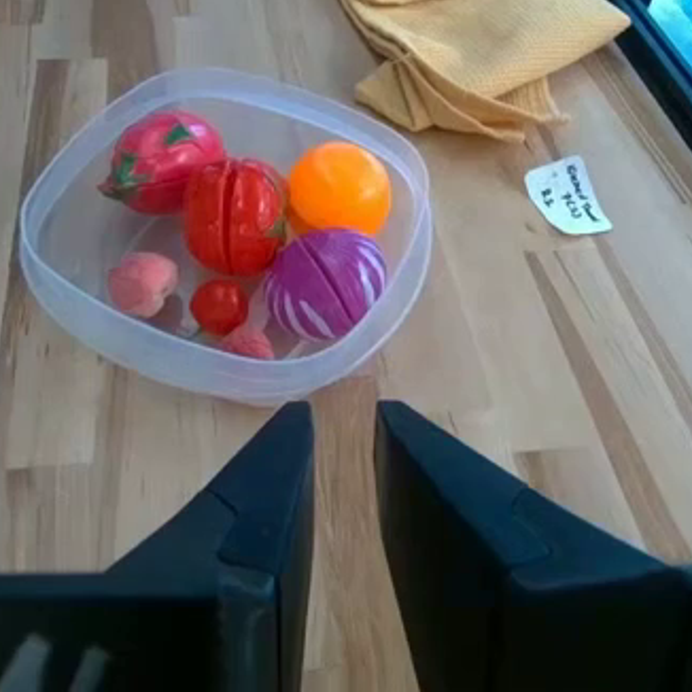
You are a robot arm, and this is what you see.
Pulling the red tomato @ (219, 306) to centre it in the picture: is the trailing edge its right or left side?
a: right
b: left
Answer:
b
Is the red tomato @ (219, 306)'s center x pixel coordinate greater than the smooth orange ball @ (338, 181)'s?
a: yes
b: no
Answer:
b
